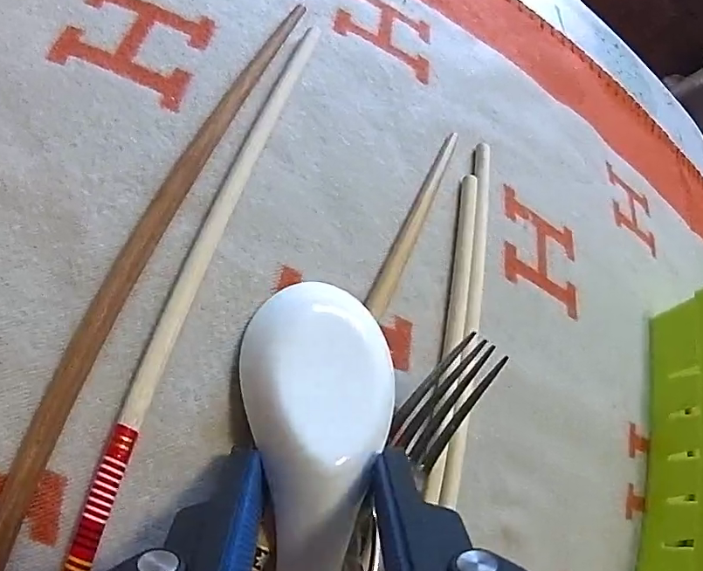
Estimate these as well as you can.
Is the distance from the camera to the metal fork located at x=444, y=392 smaller than the distance from the camera to the white ceramic spoon located at x=318, y=396?
1. Yes 2. No
2
Is the distance from the camera to the spot at pixel x=159, y=58 smaller than the distance from the camera to the spot at pixel x=597, y=238?
1. Yes 2. No
1
Is the distance from the camera to the spot at pixel x=664, y=309 smaller than the distance from the camera to the spot at pixel x=143, y=76?
1. No 2. Yes
1
